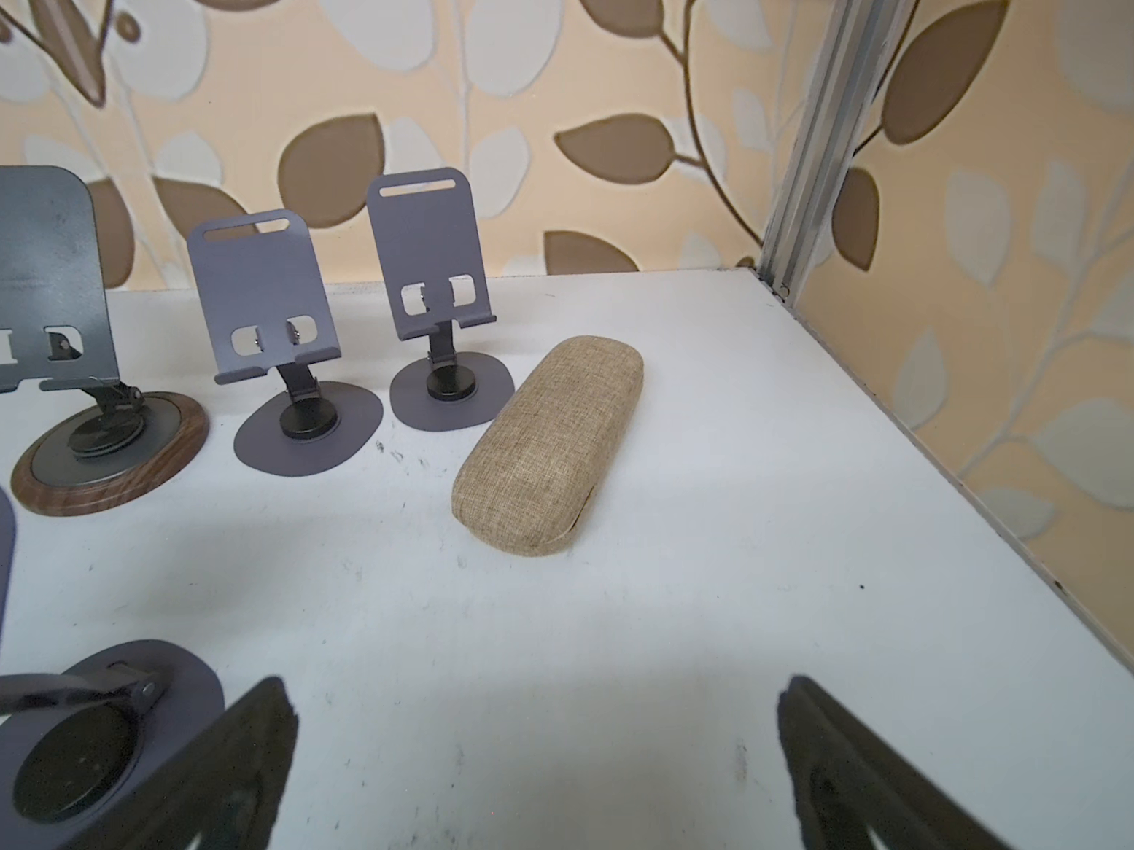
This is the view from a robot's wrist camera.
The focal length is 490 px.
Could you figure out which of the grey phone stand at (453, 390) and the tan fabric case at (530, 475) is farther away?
I think the grey phone stand.

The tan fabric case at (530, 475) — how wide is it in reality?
6.1 centimeters

